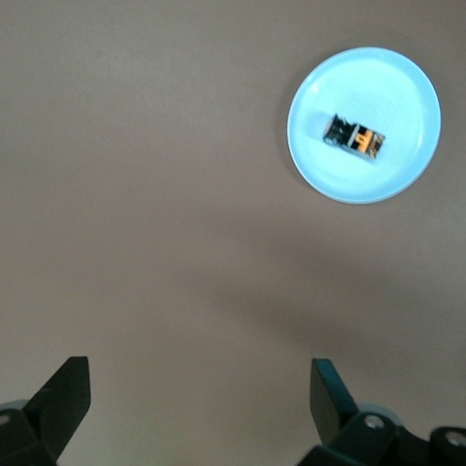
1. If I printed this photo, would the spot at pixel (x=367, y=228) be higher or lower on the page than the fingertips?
higher
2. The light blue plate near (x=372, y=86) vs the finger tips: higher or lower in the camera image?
higher
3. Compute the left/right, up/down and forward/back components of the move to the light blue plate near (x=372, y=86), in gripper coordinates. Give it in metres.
right by 0.196 m, up by 0.223 m and forward by 0.325 m
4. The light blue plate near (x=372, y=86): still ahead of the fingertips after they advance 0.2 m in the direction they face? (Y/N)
Y
